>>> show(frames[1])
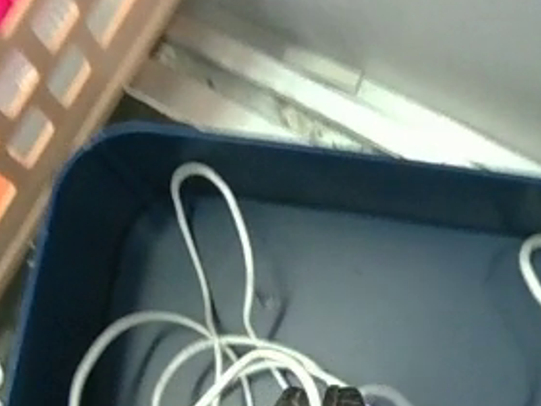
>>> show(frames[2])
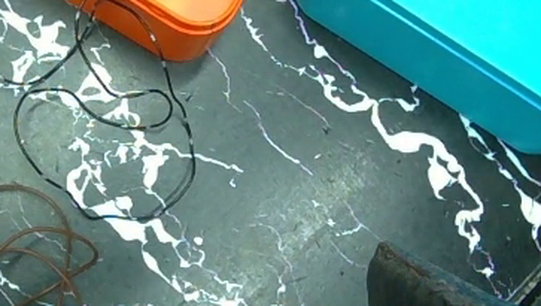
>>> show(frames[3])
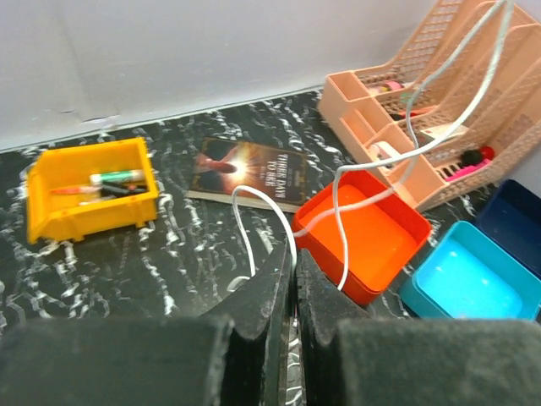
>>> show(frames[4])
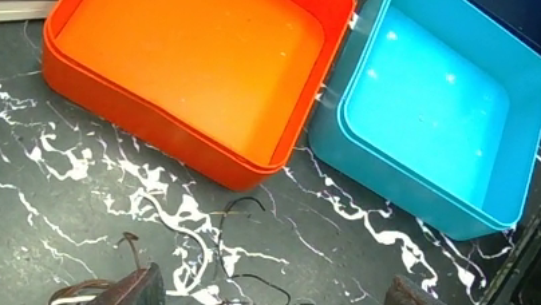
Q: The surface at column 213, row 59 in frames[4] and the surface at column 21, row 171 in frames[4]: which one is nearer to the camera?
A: I'd say the surface at column 21, row 171 in frames[4].
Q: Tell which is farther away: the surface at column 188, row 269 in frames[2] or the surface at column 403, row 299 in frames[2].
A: Farther: the surface at column 188, row 269 in frames[2]
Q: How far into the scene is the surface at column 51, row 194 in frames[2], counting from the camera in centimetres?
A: It's 31.2cm away.
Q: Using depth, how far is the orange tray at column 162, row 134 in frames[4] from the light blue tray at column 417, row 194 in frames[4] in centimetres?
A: It's about 21.1cm.
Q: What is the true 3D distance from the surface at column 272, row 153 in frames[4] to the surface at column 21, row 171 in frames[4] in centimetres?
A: Roughly 18.6cm in a straight line.
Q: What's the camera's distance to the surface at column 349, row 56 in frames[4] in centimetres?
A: The camera is 50.5cm from the surface at column 349, row 56 in frames[4].
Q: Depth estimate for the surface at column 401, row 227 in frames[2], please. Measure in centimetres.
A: Roughly 36.7cm from the viewpoint.
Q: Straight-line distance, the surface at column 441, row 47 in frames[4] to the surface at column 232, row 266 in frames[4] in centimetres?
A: ~31.0cm
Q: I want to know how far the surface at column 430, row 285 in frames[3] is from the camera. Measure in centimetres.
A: Looks like 61.5cm.
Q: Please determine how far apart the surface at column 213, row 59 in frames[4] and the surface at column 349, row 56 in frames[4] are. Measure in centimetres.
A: Approximately 11.8cm.
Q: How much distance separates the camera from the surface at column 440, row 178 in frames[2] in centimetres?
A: I'd estimate 37.7cm.
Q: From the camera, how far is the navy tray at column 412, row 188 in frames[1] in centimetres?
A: Somewhere near 21.1cm.
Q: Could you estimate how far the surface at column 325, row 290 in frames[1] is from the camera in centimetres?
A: Around 24.1cm.
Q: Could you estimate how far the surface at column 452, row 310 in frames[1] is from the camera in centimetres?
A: About 23.4cm.
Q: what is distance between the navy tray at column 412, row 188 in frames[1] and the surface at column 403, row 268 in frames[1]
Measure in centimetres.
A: They're about 3.7cm apart.
